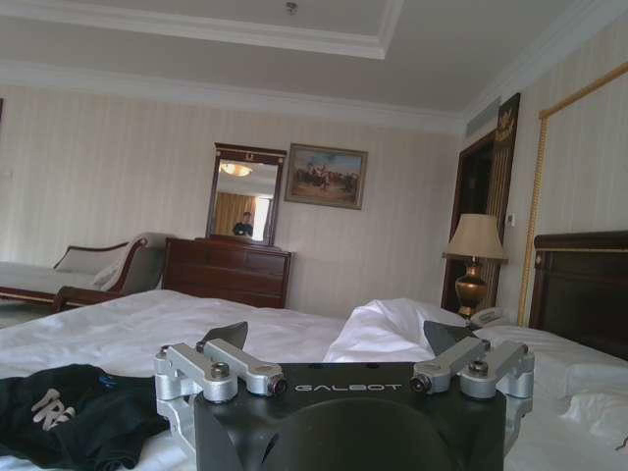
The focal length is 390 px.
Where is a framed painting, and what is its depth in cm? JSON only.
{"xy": [326, 176], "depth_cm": 390.4}
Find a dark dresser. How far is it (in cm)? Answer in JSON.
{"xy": [230, 270], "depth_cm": 346.4}
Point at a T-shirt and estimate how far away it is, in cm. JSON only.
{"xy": [108, 407], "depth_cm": 62.2}
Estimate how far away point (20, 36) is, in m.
3.34
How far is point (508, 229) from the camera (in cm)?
264.7
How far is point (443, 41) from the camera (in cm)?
266.0
